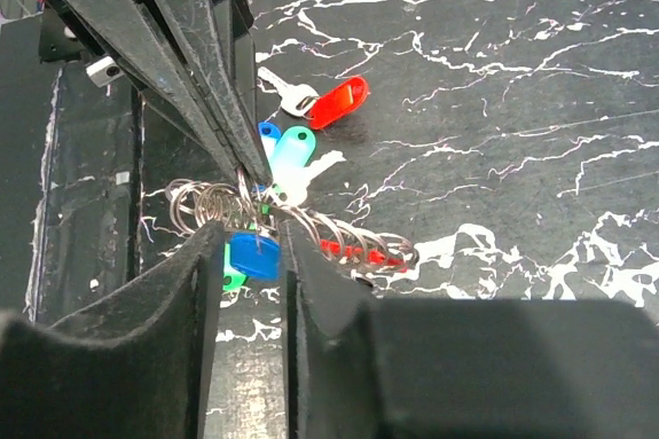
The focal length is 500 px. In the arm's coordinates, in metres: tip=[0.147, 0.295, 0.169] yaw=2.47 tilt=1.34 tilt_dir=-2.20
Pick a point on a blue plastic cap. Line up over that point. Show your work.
Blue plastic cap: pixel (255, 256)
Spot straight below the gripper: (311, 319)
Offset right in the picture ≈ -0.008 m
Offset up in the picture ≈ 0.007 m
Picture right, in the arm's axes = (cos(yaw), sin(yaw)) = (cos(2.47), sin(2.47)) = (-0.783, 0.622)
Picture up, in the arm's axes = (-sin(yaw), cos(yaw)) = (-0.622, -0.783)
Move = offset right × picture right + offset up × picture up = -0.008 × (-0.783, 0.622) + 0.007 × (-0.622, -0.783) = (0.002, -0.010) m
New position = tip + move = (0.147, 0.295) + (0.002, -0.010) = (0.149, 0.285) m
Length of the move = √(0.002² + (-0.010)²) = 0.010 m
Lined up already (within 0.02 m)? 0.010 < 0.02, so yes
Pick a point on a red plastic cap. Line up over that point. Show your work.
Red plastic cap: pixel (339, 100)
Spot straight below the gripper: (311, 319)
Offset right in the picture ≈ 0.028 m
Offset up in the picture ≈ 0.129 m
Picture right, in the arm's axes = (cos(yaw), sin(yaw)) = (cos(2.47), sin(2.47)) = (-0.783, 0.622)
Picture up, in the arm's axes = (-sin(yaw), cos(yaw)) = (-0.622, -0.783)
Move = offset right × picture right + offset up × picture up = 0.028 × (-0.783, 0.622) + 0.129 × (-0.622, -0.783) = (-0.102, -0.084) m
New position = tip + move = (0.147, 0.295) + (-0.102, -0.084) = (0.045, 0.211) m
Length of the move = √((-0.102)² + (-0.084)²) = 0.132 m
Lined up already (within 0.02 m)? 0.132 ≥ 0.02, so no
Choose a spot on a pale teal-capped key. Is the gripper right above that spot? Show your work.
Pale teal-capped key: pixel (293, 149)
Spot straight below the gripper: (311, 319)
Offset right in the picture ≈ -0.005 m
Offset up in the picture ≈ 0.107 m
Picture right, in the arm's axes = (cos(yaw), sin(yaw)) = (cos(2.47), sin(2.47)) = (-0.783, 0.622)
Picture up, in the arm's axes = (-sin(yaw), cos(yaw)) = (-0.622, -0.783)
Move = offset right × picture right + offset up × picture up = -0.005 × (-0.783, 0.622) + 0.107 × (-0.622, -0.783) = (-0.063, -0.087) m
New position = tip + move = (0.147, 0.295) + (-0.063, -0.087) = (0.084, 0.208) m
Length of the move = √((-0.063)² + (-0.087)²) = 0.107 m
Lined up (within 0.02 m)? 0.107 ≥ 0.02, so no
